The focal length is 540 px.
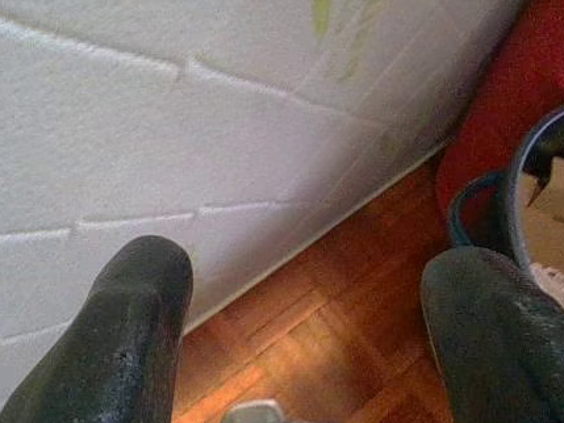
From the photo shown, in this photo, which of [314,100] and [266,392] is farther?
[266,392]

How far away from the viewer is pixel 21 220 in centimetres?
22.7

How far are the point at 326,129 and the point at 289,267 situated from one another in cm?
30.1

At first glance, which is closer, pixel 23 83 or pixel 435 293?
pixel 435 293

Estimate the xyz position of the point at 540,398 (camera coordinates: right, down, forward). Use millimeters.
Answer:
(30, 22, 62)

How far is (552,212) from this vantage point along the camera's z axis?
51.6 cm

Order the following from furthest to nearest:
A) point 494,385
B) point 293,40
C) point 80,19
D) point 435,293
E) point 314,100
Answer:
point 314,100 → point 293,40 → point 80,19 → point 435,293 → point 494,385

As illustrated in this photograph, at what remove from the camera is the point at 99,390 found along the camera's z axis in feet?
0.193

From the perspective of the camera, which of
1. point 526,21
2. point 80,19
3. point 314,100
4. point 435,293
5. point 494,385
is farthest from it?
point 526,21

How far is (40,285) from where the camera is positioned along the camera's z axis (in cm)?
28.0

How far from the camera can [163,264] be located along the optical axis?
0.304 ft

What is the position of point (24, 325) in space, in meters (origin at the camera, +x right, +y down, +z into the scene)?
(-0.149, 0.066, 0.303)

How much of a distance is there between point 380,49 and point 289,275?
14.31 inches

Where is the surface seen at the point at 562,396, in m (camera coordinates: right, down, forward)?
(0.032, 0.021, 0.060)

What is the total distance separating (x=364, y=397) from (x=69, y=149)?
49.0 cm

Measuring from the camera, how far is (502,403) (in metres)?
0.070

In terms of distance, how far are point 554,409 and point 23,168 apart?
0.648ft

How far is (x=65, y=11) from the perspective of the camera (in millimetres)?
165

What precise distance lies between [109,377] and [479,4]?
0.425 metres

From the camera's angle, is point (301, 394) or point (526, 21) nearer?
point (526, 21)

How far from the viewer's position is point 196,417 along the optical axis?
58.4cm

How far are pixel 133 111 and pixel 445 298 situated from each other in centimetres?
16.7

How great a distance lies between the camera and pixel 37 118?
190 millimetres
